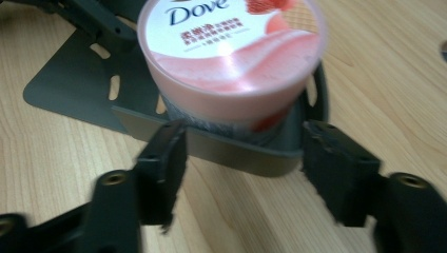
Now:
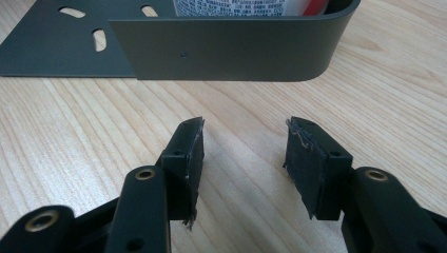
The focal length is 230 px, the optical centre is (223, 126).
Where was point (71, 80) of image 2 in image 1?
[84, 123]
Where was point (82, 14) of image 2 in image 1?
[109, 55]
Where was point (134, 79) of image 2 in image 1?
[131, 137]
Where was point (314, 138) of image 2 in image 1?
on the gripper
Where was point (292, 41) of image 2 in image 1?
[255, 158]
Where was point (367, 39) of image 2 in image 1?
hidden
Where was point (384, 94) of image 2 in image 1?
hidden
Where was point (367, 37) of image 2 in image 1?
hidden
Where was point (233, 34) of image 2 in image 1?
[207, 142]
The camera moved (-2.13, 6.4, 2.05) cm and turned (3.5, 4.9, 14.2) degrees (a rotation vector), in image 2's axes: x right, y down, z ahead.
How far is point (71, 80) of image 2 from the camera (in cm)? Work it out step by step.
Match in image 1: (84, 123)
Lens distortion: small
With the camera's turn undone = (84, 123) rotated by (-3.5, -4.9, -14.2) degrees = (60, 176)
Shift in y = 176 − 80 = 96 px
Pixels from centre = 176 − 126 = 50 px
Depth = (focal length × move down − pixels from centre × move ahead) / shift = (230 × 6.4 − 50 × 2.05) / 96 = (1472 − 102.5) / 96 = 1369.5 / 96 = 14.3 cm
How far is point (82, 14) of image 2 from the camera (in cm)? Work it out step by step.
Match in image 1: (109, 55)
Lens distortion: small
With the camera's turn undone = (109, 55) rotated by (-3.5, -4.9, -14.2) degrees = (72, 100)
Shift in y = 100 − 14 = 86 px
Pixels from centre = 100 − 126 = -26 px
Depth = (focal length × move down − pixels from centre × move ahead) / shift = (230 × 6.4 − (-26) × 2.05) / 86 = (1472 − (-53.3)) / 86 = 1525.3 / 86 = 17.7 cm
